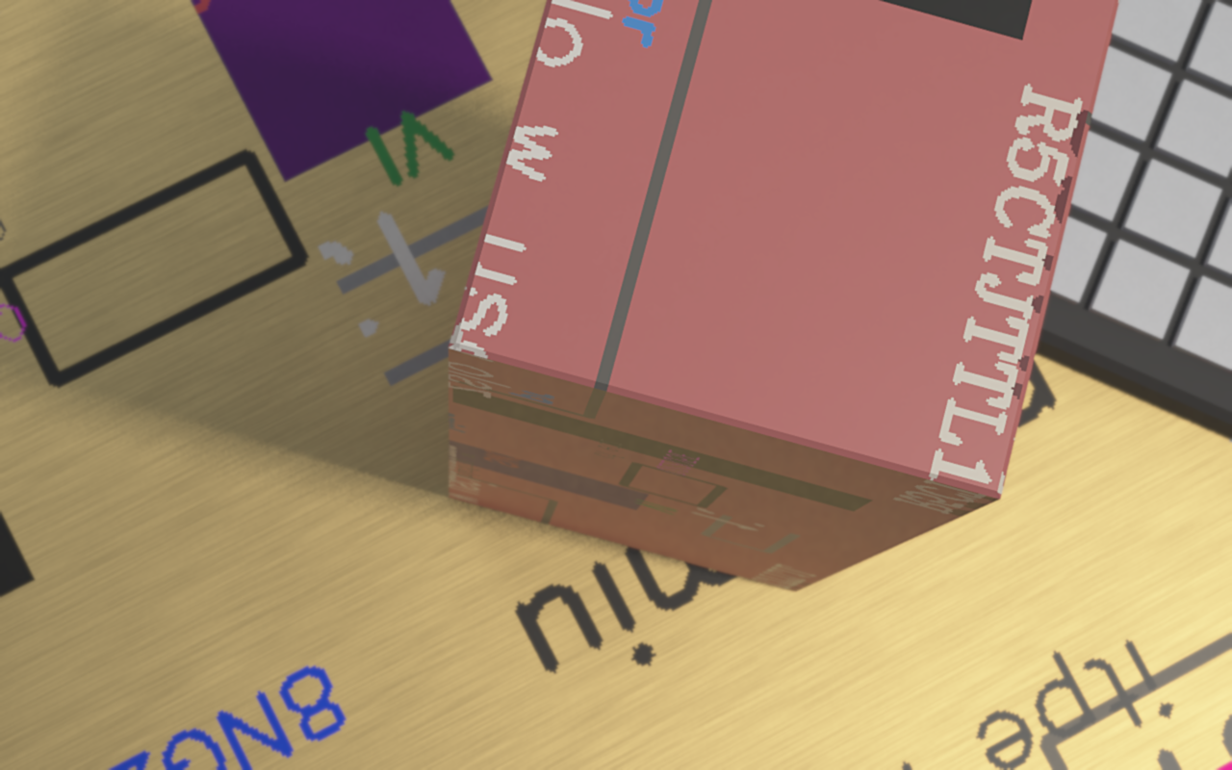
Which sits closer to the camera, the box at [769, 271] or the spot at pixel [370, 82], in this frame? The box at [769, 271].
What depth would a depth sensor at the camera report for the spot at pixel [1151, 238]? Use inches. 19.4 inches.
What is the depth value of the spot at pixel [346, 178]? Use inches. 19.6 inches.
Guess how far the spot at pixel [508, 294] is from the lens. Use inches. 12.1 inches.
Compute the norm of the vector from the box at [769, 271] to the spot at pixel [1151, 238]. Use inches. 8.0 inches.
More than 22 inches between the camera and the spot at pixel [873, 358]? No.
